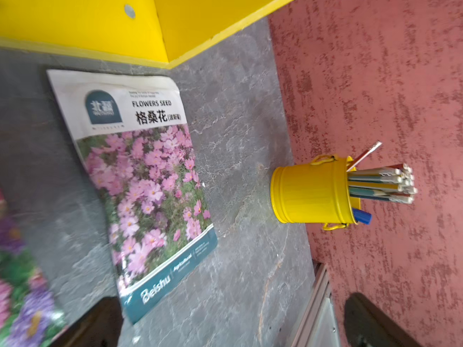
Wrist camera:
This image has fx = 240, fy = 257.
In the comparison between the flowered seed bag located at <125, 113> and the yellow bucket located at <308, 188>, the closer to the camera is the flowered seed bag.
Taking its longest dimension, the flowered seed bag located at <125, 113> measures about 6.8 in.
